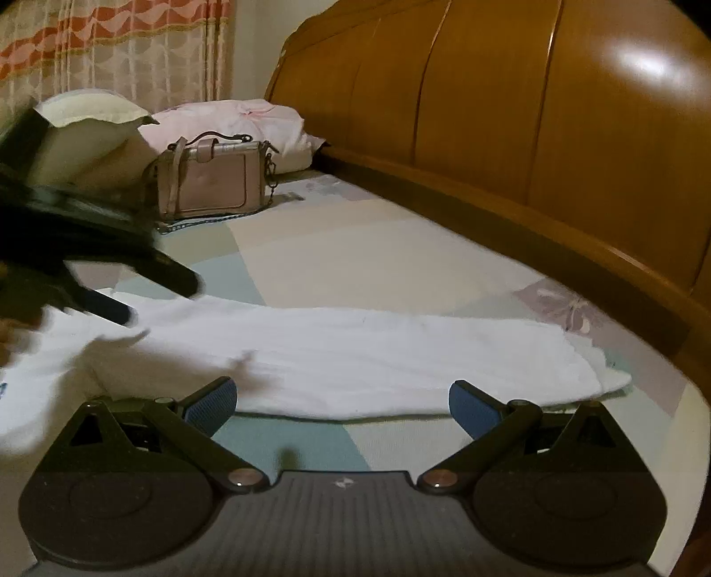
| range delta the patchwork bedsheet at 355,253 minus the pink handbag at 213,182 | -11.2 cm |
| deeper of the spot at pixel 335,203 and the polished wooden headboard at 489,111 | the spot at pixel 335,203 |
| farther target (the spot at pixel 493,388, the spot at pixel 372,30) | the spot at pixel 372,30 |
